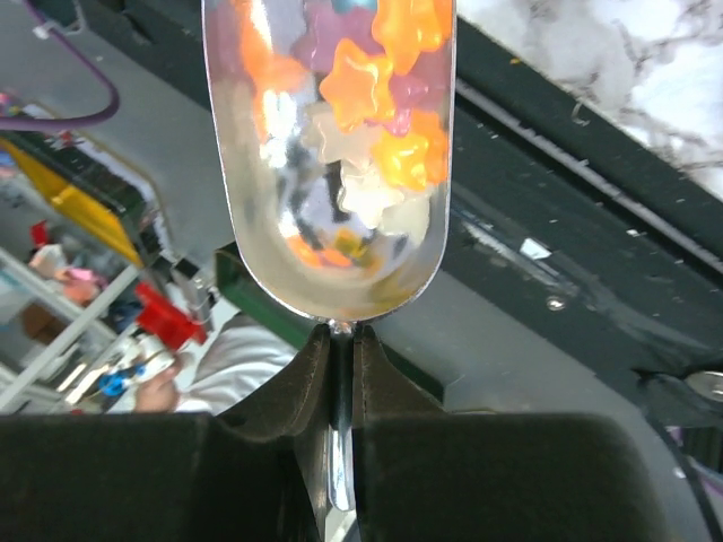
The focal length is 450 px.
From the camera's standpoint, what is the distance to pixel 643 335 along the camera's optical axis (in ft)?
0.862

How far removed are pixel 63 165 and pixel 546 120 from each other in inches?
19.69

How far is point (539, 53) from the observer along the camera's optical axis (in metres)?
0.170

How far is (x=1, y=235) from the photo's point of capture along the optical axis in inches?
77.06

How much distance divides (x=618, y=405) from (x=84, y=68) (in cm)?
51.9

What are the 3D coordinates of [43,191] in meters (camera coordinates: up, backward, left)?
(0.113, -0.602, 0.441)

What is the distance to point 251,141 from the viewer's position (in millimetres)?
127

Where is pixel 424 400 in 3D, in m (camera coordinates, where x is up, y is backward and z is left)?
(-0.023, -0.082, -0.011)

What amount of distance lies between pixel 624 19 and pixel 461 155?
9.6cm

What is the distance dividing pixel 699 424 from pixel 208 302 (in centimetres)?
75.1

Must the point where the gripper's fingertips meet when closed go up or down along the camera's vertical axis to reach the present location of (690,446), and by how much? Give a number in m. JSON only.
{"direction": "down", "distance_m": 0.109}

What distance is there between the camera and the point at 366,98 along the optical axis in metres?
0.120

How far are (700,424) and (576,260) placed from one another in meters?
0.162

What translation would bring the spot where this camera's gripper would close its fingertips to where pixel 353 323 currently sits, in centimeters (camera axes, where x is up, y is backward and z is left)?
(0.4, 1.1, -0.3)

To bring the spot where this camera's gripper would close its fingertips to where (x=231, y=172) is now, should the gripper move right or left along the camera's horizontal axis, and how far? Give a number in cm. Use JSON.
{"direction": "left", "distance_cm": 3.3}

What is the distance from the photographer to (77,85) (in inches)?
16.06

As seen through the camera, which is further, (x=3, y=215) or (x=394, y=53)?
(x=3, y=215)

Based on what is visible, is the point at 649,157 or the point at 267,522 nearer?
the point at 267,522

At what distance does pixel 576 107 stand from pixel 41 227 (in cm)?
218.4

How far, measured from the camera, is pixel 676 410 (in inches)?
11.77

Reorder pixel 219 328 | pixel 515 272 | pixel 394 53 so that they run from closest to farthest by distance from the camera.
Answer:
pixel 394 53, pixel 515 272, pixel 219 328

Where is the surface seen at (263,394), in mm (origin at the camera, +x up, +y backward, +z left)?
(-23, -86, 19)

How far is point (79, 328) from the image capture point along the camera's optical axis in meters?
1.765

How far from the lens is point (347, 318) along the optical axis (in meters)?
0.135

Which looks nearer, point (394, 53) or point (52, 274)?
point (394, 53)

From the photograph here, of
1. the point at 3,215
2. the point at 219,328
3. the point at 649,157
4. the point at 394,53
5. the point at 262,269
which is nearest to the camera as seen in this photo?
the point at 394,53

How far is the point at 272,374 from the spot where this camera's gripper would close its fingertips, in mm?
877
